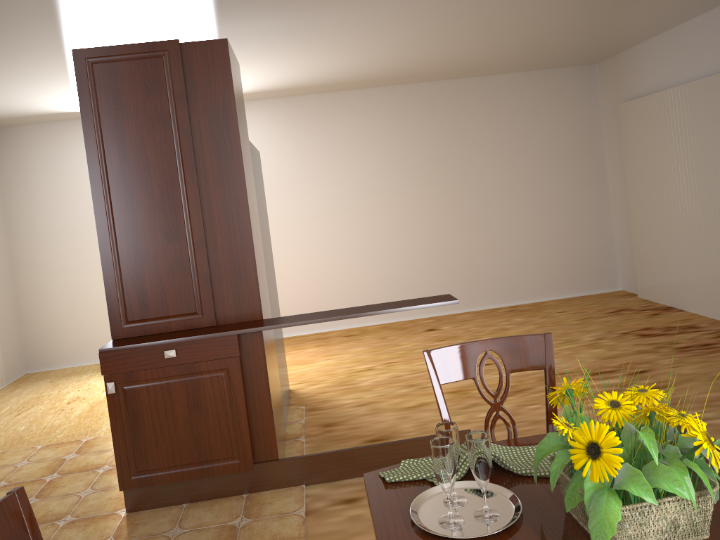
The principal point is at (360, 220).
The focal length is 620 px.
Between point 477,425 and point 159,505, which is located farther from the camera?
point 477,425

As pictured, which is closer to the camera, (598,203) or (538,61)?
(538,61)

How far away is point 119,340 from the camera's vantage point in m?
2.97

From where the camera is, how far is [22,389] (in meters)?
5.56

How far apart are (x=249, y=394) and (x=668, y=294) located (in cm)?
437

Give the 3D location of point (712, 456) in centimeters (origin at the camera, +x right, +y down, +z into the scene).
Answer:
(51, 34, 89)

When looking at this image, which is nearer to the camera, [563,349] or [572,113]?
[563,349]

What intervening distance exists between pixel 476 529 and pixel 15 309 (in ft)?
20.5

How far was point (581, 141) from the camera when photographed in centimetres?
667

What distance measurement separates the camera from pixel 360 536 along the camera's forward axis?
2499 mm

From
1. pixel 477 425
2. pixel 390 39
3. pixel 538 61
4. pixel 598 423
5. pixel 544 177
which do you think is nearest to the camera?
pixel 598 423

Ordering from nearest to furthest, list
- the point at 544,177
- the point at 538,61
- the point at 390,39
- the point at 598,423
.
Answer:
the point at 598,423 < the point at 390,39 < the point at 538,61 < the point at 544,177

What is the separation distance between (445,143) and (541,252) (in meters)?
1.56

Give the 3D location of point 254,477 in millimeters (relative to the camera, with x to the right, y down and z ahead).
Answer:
(-505, 1229, 2966)

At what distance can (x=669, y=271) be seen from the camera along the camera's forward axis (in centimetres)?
567

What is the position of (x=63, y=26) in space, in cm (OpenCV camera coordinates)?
(-159, -104, 334)

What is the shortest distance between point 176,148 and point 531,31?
3.05 metres

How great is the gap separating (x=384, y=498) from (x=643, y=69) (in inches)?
222

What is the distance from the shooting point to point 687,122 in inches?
203

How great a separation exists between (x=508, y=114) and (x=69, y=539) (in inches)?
213

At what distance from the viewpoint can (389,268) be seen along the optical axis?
6524mm

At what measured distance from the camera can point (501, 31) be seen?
4683 mm

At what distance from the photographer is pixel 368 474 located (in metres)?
1.33
